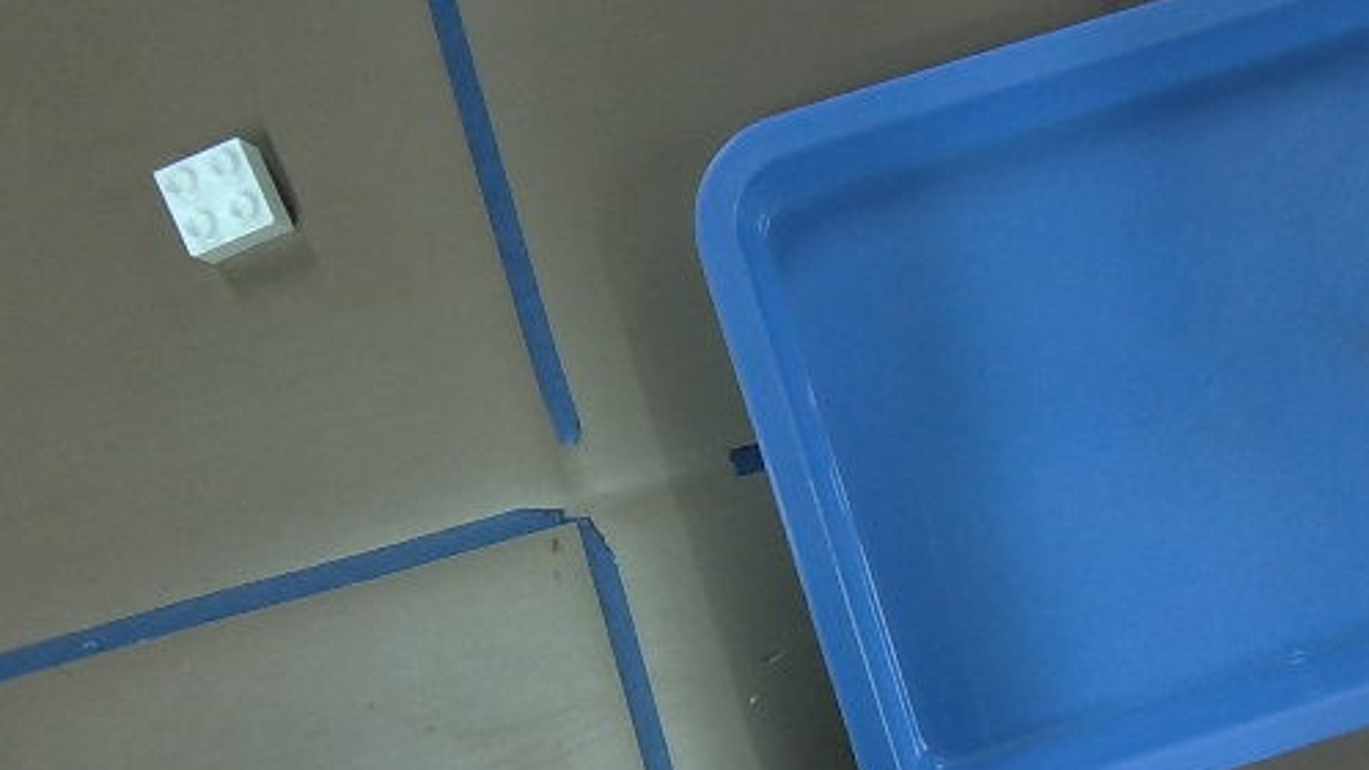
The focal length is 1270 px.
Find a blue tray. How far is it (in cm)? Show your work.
Pixel: (1213, 356)
Endpoints: (1122, 14), (1341, 732)
Size in the image = sqrt((1341 - 1122)**2 + (732 - 14)**2) = 751 px
True size ~ 26.5 cm
Depth = focal length * true size / size in the image = 1270 * 26.5 / 751 = 44.8 cm
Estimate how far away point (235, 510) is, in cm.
46.5
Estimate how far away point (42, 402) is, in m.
0.461
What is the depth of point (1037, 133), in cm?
47.0
